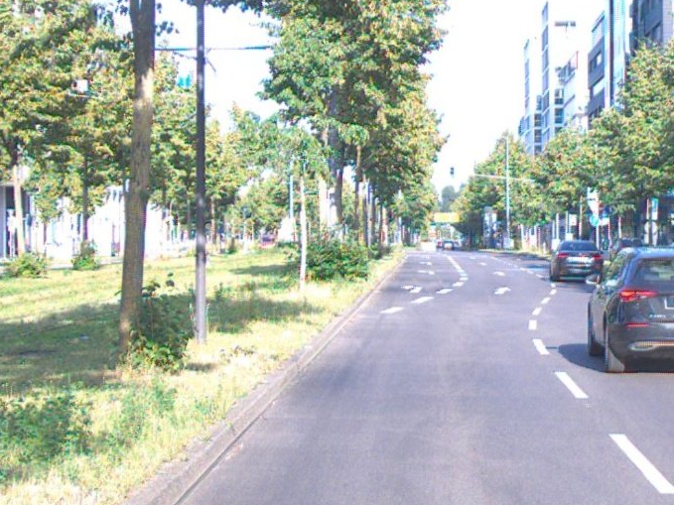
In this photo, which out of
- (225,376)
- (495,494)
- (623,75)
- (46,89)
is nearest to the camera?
(495,494)

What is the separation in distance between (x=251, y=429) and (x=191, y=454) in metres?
2.64

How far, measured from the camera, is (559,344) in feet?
75.4

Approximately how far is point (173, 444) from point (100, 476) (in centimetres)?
135

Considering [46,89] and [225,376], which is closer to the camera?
[225,376]

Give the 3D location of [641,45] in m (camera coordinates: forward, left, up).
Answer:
(64.31, -12.36, 8.03)

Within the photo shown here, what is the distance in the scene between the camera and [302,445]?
11.9 metres

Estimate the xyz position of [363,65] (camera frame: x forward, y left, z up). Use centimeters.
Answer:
(4381, -73, 485)

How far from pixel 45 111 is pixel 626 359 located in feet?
130

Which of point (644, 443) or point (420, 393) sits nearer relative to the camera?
point (644, 443)

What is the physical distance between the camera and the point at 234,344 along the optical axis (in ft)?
64.6

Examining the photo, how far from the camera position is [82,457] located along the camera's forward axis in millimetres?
9696

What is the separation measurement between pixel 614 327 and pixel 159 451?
31.6 ft

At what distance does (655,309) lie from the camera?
57.9ft

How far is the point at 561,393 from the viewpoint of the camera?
624 inches

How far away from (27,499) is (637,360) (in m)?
11.1

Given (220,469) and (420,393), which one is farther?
(420,393)

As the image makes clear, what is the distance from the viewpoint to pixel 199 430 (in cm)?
1142

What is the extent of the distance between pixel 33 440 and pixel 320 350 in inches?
464

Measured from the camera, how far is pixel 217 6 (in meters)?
17.3

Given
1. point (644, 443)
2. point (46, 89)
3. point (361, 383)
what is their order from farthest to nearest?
point (46, 89) > point (361, 383) > point (644, 443)

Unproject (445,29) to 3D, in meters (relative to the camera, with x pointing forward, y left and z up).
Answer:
(44.72, -3.03, 5.96)

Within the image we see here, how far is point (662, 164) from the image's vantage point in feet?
178
